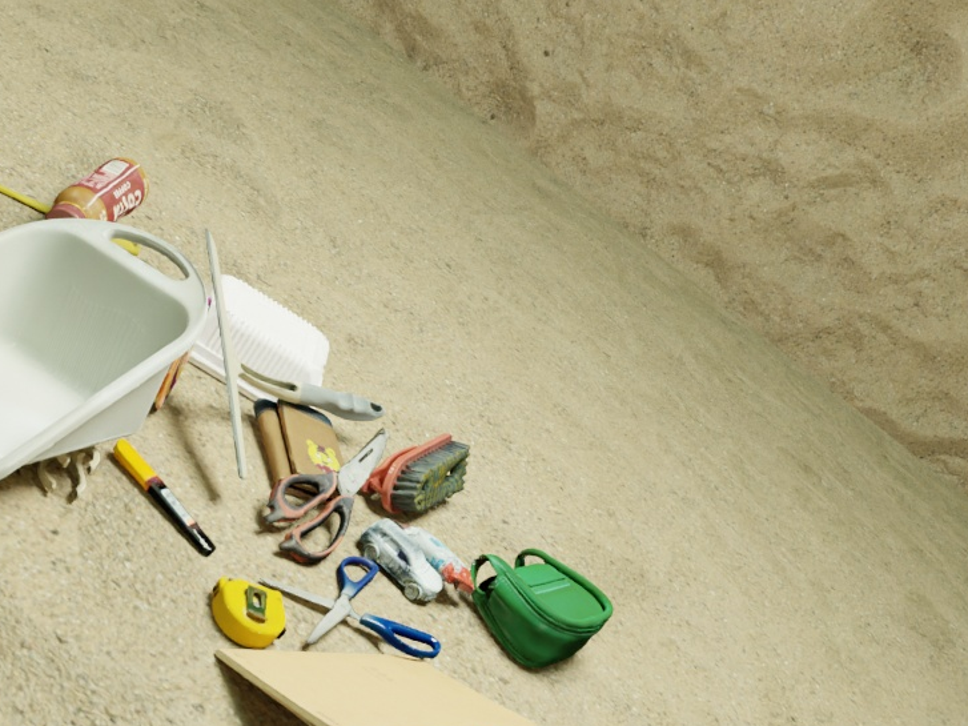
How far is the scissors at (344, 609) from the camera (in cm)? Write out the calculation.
Edges: (263, 581), (439, 652)
True size across the view: about 16.2 cm
Size in pixels = sqrt((439 - 263)^2 + (652 - 581)^2) = 190 px
Focal length: about 1220 px
Depth = focal length * true size / size in pixels = 1220 * 16.2 / 190 = 104.0 cm
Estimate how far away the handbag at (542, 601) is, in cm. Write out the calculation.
Edges: (482, 555), (578, 651)
True size across the view: about 13.2 cm
Size in pixels = sqrt((578 - 482)^2 + (651 - 555)^2) = 136 px
Depth = focal length * true size / size in pixels = 1220 * 13.2 / 136 = 118.4 cm
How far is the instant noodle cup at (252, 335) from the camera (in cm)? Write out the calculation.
Edges: (205, 319), (324, 370)
True size across the view: about 13.3 cm
Size in pixels = sqrt((324 - 205)^2 + (370 - 319)^2) = 129 px
Depth = focal length * true size / size in pixels = 1220 * 13.3 / 129 = 125.8 cm
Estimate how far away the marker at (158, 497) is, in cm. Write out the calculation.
Edges: (115, 444), (212, 553)
True size across the view: about 11.9 cm
Size in pixels = sqrt((212 - 115)^2 + (553 - 444)^2) = 146 px
Depth = focal length * true size / size in pixels = 1220 * 11.9 / 146 = 99.4 cm
